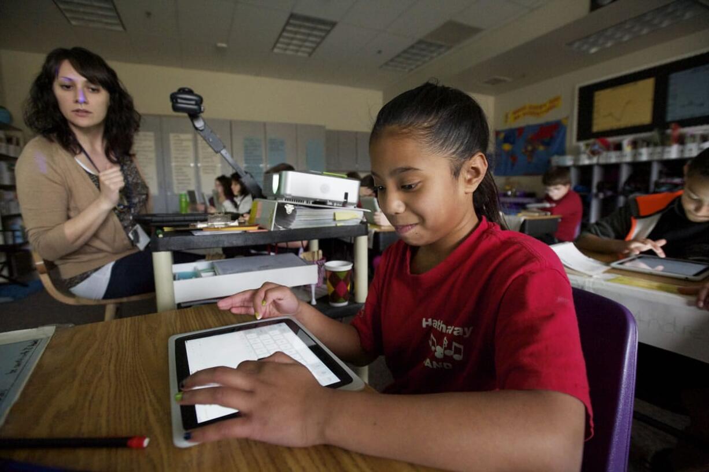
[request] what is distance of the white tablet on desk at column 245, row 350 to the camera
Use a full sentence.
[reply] From where the picture was taken, the white tablet on desk at column 245, row 350 is about 22.9 in away.
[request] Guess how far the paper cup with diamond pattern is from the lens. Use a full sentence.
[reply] The paper cup with diamond pattern appears at a camera distance of 40.1 in.
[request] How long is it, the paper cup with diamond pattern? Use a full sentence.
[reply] The physical length of the paper cup with diamond pattern comes to roughly 4.2 in.
